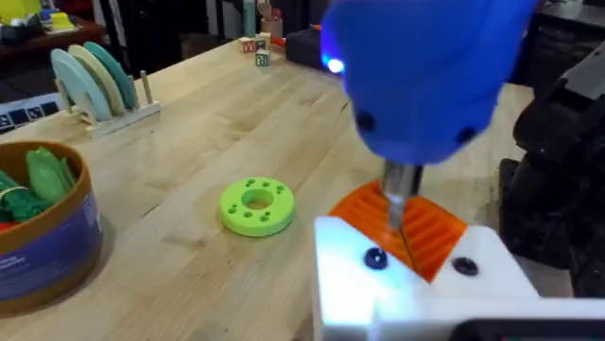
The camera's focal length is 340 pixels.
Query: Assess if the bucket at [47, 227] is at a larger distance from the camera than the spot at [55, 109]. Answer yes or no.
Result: no
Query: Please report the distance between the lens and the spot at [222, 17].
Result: Roughly 172.1cm from the viewpoint.
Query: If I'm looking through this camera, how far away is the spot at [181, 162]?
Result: Depth: 49.0cm.
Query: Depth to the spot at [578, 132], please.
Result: 32.6cm.
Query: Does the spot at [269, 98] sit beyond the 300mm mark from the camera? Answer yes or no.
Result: yes
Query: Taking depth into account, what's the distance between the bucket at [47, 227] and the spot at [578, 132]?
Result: approx 46.8cm
